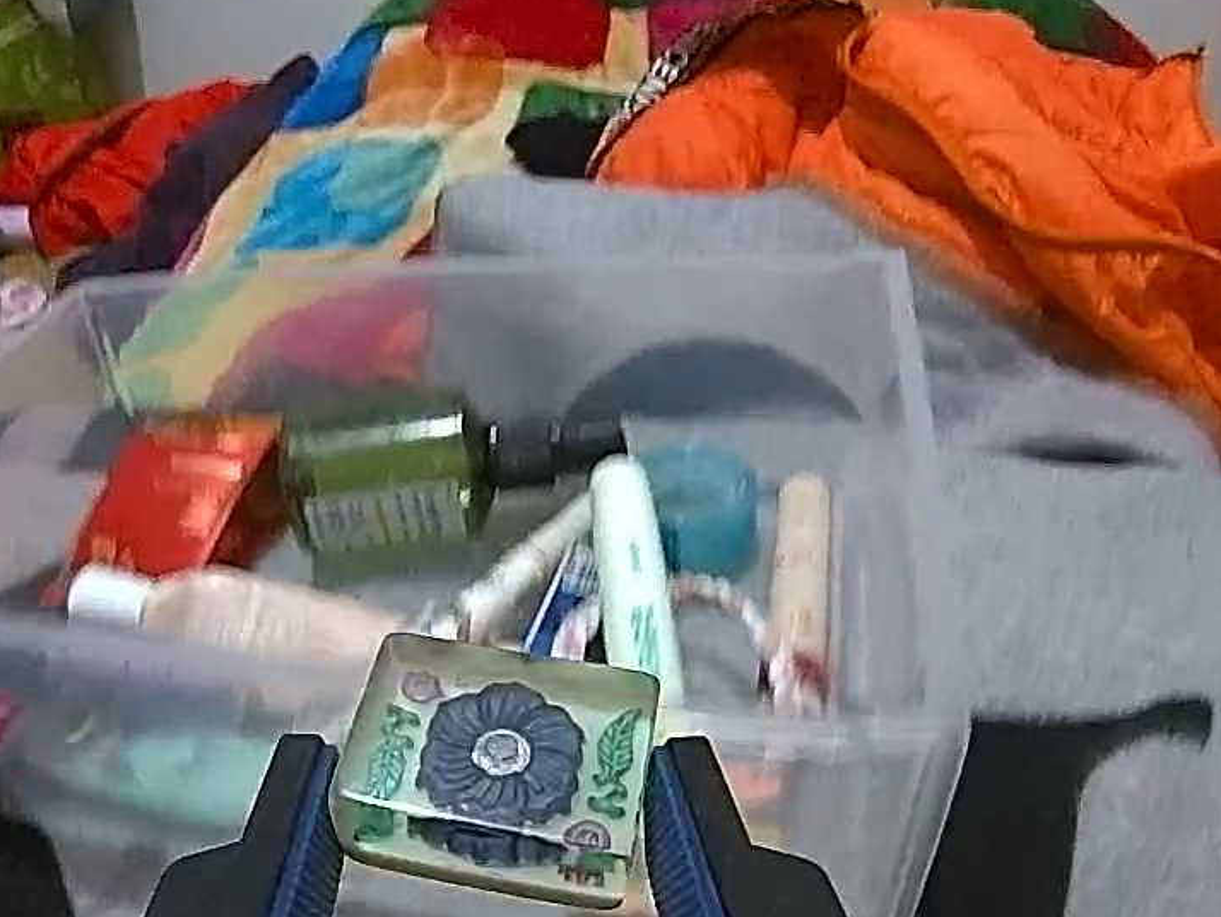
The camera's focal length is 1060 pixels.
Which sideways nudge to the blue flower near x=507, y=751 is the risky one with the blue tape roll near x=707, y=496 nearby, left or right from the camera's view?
Right.

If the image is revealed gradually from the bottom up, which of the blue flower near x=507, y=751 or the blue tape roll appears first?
The blue flower.

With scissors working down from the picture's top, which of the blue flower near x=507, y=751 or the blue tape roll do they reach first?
The blue tape roll.

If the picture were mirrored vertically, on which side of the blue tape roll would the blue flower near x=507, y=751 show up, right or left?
Left.

